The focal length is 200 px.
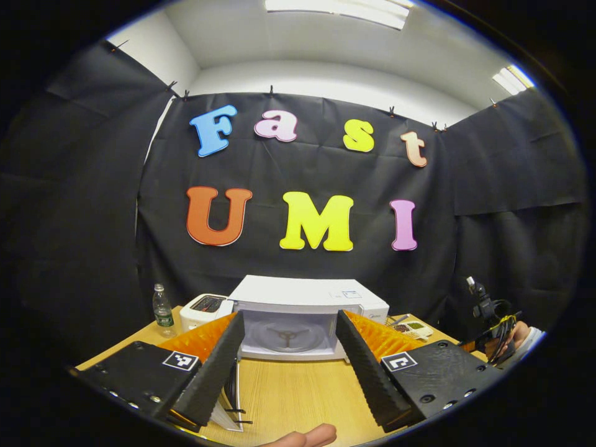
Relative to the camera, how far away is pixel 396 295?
865mm

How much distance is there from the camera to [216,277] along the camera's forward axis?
78.6 centimetres

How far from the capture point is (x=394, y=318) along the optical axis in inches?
30.25

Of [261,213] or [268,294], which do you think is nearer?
[268,294]

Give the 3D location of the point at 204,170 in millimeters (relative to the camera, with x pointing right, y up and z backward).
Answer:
(-442, 288, -839)

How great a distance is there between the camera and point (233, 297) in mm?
422

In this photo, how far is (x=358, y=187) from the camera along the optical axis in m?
0.94

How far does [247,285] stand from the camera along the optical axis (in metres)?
0.55

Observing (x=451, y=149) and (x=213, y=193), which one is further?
(x=451, y=149)

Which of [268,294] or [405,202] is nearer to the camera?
[268,294]

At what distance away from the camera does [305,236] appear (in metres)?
0.88

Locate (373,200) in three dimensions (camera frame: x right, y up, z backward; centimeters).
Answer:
(37.3, 13.1, -92.6)

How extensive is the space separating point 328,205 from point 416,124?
0.98 meters

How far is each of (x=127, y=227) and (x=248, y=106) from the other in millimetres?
946

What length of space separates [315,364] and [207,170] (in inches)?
38.30

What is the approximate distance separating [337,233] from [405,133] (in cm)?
88.5

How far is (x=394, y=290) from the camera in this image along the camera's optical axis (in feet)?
2.84

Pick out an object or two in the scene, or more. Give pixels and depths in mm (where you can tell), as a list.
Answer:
- white toaster (204, 308): 473 mm
- water bottle (162, 310)
